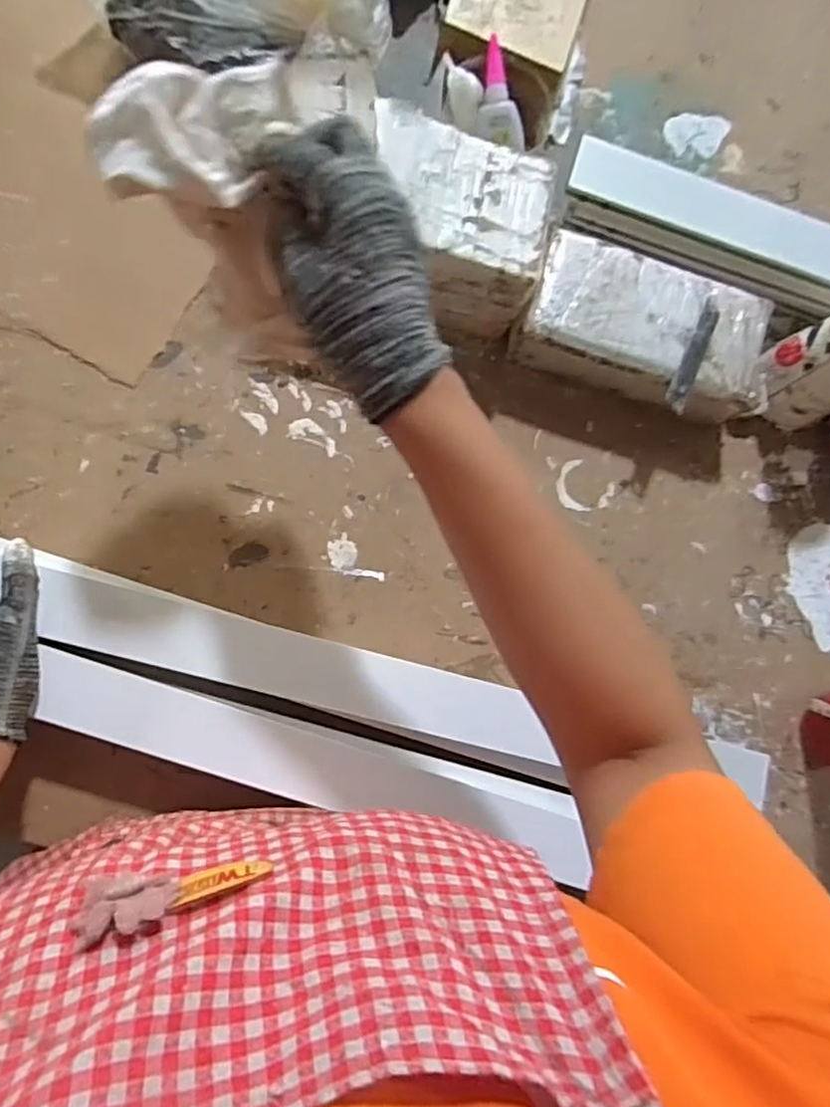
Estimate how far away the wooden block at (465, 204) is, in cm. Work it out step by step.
Opposite edges: (378, 100), (504, 335)
Physical size: about 21.8 cm
Apparent size = sqrt((504 - 378)^2 + (335 - 100)^2) = 267 px
Focal length: about 680 px
Distance from the camera = focal length * physical size / apparent size = 680 * 21.8 / 267 = 55.5 cm
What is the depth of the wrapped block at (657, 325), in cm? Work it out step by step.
Opposite edges: (521, 318), (763, 398)
Physical size: about 22.2 cm
Apparent size = sqrt((763 - 521)^2 + (398 - 318)^2) = 255 px
Distance from the camera = focal length * physical size / apparent size = 680 * 22.2 / 255 = 59.2 cm
